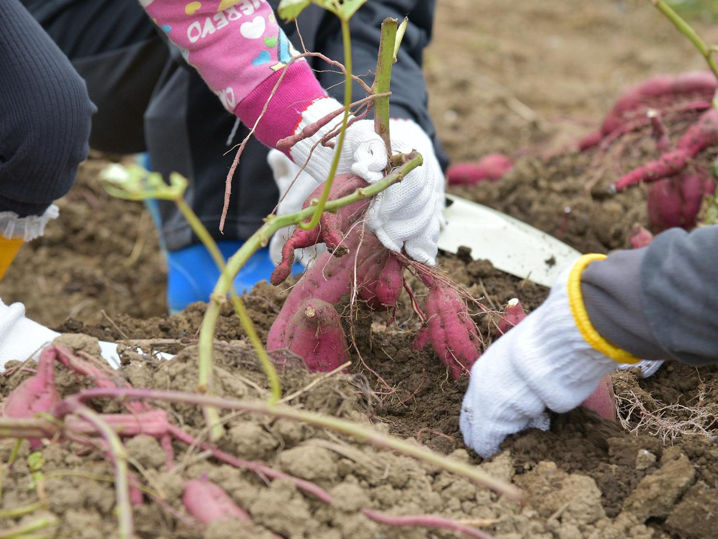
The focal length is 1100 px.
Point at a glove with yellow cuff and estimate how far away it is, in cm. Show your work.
Location: (538, 366)
Edge pixels: (466, 444), (604, 256)
Apparent span = √((604 − 466)² + (444 − 256)²) = 233 px
Actual span ≈ 16.1 cm
Distance = focal length × actual span / apparent span = 1100 × 16.1 / 233 = 76.0 cm
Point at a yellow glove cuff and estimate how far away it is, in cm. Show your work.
Location: (583, 314)
Edge pixels: (573, 265), (616, 361)
Apparent span = √((616 − 573)² + (361 − 265)²) = 105 px
Actual span ≈ 7.0 cm
Distance = focal length × actual span / apparent span = 1100 × 7.0 / 105 = 73.3 cm
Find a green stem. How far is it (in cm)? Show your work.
Location: (324, 423)
Edge pixels: (77, 394), (522, 495)
Apparent span = √((522 − 77)² + (495 − 394)²) = 456 px
Actual span ≈ 27.8 cm
Distance = focal length × actual span / apparent span = 1100 × 27.8 / 456 = 67.1 cm
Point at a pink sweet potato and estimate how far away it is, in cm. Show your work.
Location: (323, 282)
Edge pixels: (267, 338), (373, 235)
Apparent span = √((373 − 267)² + (338 − 235)²) = 148 px
Actual span ≈ 11.9 cm
Distance = focal length × actual span / apparent span = 1100 × 11.9 / 148 = 88.4 cm
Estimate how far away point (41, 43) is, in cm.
94.4
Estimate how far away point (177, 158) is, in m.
1.305
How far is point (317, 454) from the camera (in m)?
0.700
